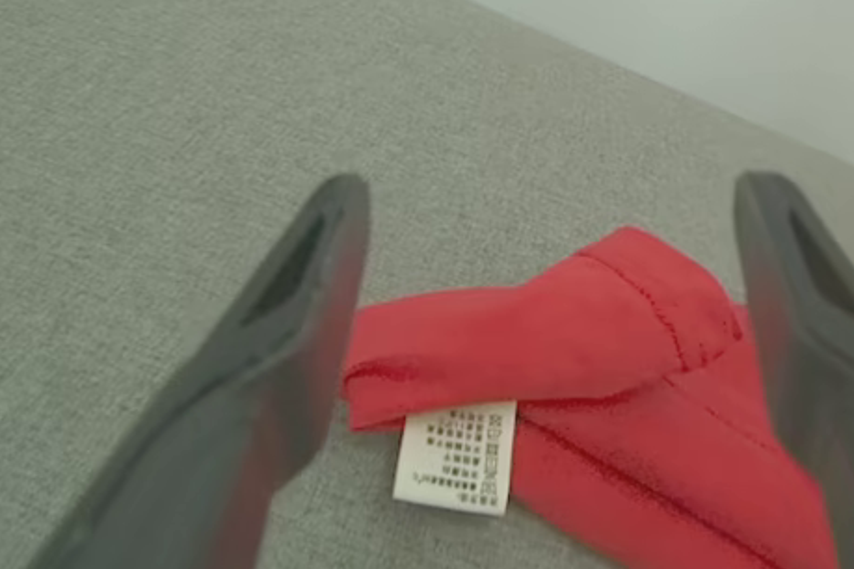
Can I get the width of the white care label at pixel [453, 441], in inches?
I'd say 1.0 in.
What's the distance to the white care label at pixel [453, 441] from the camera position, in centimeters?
The depth is 21.2 cm.
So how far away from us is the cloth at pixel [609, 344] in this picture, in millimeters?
Depth: 223 mm.
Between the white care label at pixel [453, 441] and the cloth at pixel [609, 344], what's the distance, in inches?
Around 1.8 in, point to point.
